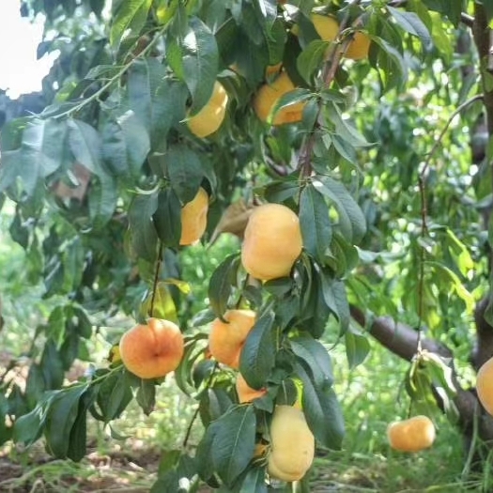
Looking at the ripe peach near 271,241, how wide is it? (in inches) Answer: 2.3 inches.
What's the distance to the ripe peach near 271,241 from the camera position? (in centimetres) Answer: 138.5 centimetres.
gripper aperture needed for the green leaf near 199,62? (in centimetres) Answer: 3.5 centimetres.
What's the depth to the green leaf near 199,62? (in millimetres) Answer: 1347 millimetres.
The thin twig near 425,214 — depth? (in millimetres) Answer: 2063 millimetres.
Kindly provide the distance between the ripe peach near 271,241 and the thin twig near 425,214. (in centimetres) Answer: 72.2 centimetres.
